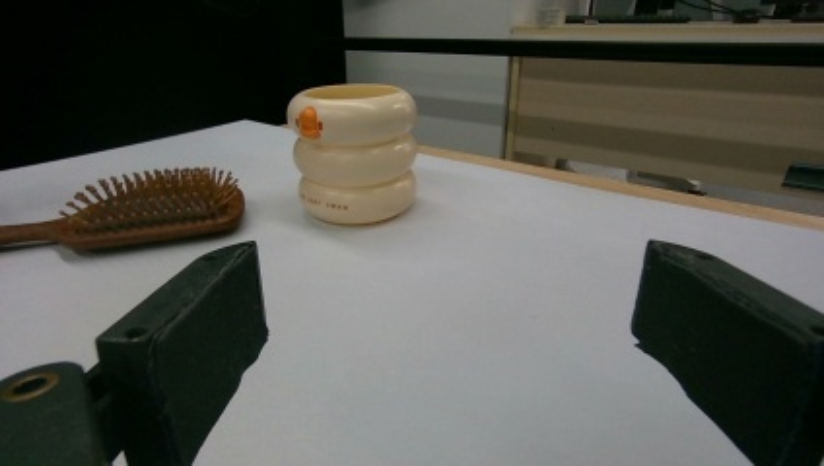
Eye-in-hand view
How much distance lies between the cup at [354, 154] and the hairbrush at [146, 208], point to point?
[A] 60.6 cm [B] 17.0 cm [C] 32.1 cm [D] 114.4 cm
[B]
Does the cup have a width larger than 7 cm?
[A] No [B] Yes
[B]
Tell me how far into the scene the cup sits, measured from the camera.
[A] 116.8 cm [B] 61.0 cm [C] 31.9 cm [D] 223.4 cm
[C]
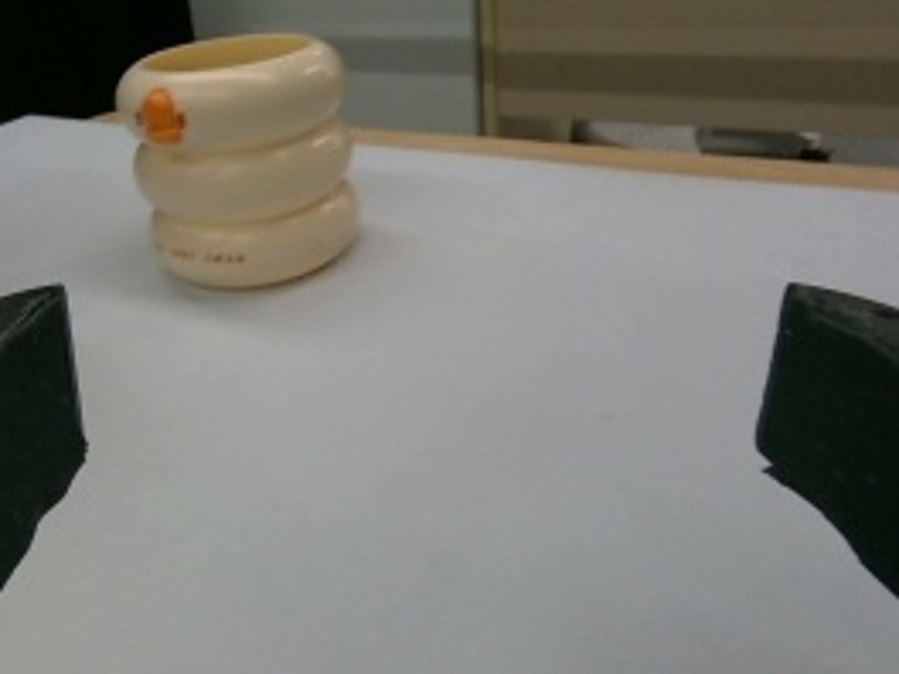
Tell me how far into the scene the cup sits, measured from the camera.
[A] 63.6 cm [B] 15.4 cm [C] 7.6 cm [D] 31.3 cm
[D]
